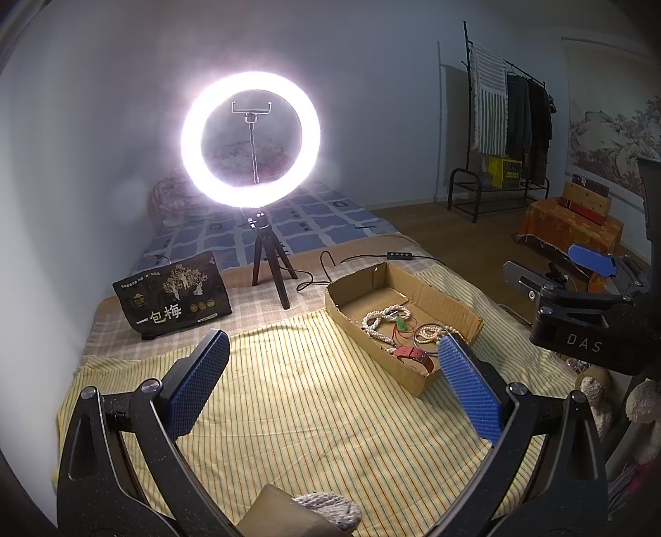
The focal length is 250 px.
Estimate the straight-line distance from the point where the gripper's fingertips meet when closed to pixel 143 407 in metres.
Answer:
0.098

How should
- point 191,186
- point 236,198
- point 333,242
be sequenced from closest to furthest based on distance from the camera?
1. point 236,198
2. point 333,242
3. point 191,186

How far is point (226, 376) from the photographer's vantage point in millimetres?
375

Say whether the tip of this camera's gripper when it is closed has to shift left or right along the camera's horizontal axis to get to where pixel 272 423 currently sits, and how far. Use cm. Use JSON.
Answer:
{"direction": "left", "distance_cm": 8.3}

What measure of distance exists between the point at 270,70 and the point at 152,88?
0.780 meters

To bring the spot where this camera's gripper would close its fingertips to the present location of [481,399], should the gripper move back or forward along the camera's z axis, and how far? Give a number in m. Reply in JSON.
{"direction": "back", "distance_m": 0.063}

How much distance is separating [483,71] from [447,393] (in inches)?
87.99

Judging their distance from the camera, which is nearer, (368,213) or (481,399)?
(481,399)

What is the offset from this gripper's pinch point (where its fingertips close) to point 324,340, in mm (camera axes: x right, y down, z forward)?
(-12, 110, 314)

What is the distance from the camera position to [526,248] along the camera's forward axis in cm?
138.7

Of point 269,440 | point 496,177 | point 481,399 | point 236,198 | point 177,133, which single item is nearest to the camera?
point 481,399

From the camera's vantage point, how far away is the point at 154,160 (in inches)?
42.88

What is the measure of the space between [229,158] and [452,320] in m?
1.119

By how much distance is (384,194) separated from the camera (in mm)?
2054

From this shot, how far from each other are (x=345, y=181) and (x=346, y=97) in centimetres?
65.0

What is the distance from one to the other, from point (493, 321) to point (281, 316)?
17.60 inches

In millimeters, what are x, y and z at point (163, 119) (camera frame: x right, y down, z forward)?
(-1079, -905, 1189)

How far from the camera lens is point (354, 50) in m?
1.382

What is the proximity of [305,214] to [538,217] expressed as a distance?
1.490 meters

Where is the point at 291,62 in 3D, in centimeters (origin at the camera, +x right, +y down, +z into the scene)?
(-26.6, -133.1, 131.7)

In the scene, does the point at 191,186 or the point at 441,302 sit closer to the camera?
the point at 441,302

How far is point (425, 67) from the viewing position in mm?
1579

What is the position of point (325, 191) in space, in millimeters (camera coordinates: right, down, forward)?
(-33, -403, 1441)

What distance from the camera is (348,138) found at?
5.672 ft

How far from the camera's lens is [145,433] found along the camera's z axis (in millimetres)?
40

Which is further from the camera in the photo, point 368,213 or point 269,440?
point 368,213

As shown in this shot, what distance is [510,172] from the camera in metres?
1.789
